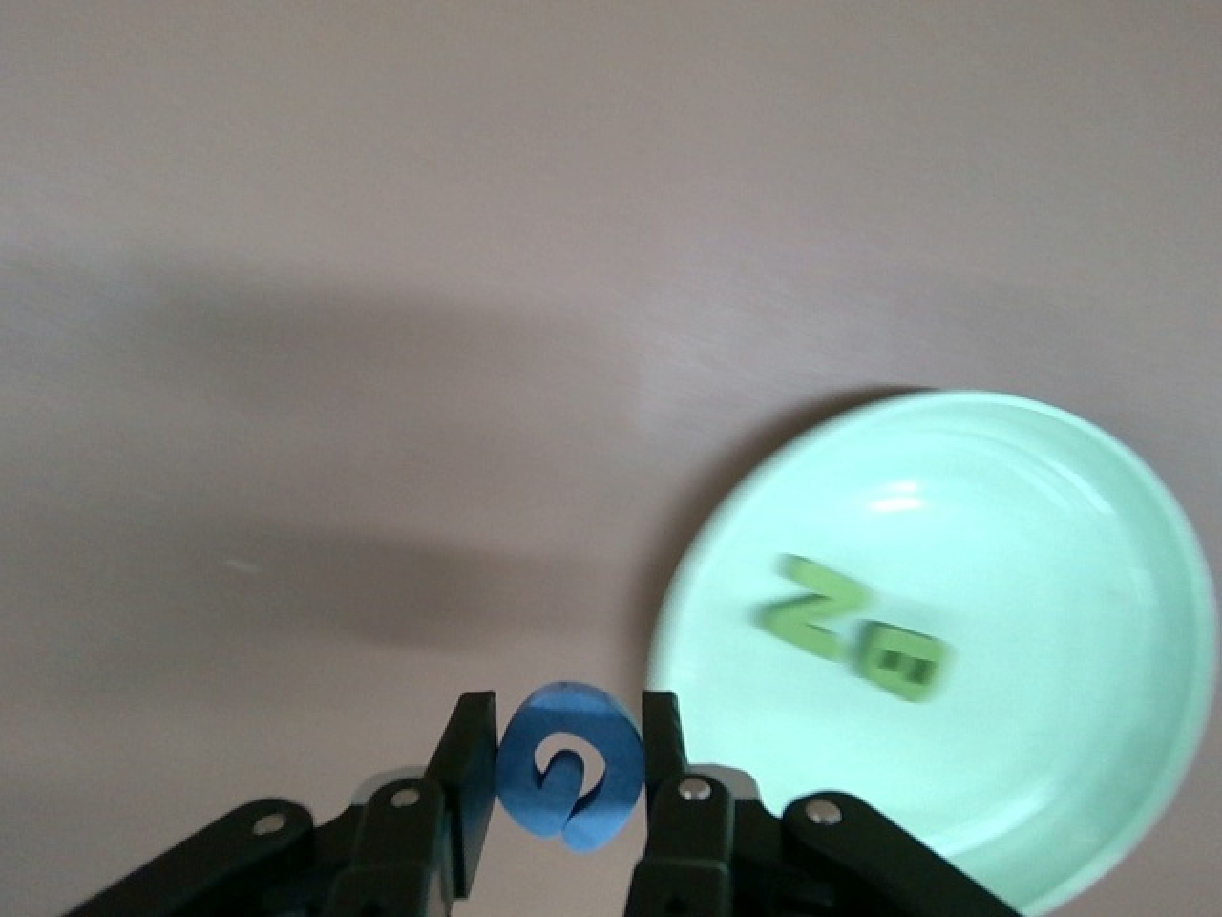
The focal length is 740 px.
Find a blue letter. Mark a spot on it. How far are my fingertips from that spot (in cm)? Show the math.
Where the fingertips would meet: pixel (567, 730), depth ≈ 16.4 cm
Blue letter: pixel (568, 767), depth ≈ 15.3 cm
Forward = object depth - fingertip depth = 15.3 - 16.4 = -1.1 cm
Right of the fingertips ≈ 0.1 cm
Down from the fingertips ≈ 0.4 cm
Total distance = √(forward² + right² + down²) = √((-1.1)² + 0.1² + 0.4²) = 1.2 cm
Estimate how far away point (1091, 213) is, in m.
0.257
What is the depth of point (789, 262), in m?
0.248
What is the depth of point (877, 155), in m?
0.247
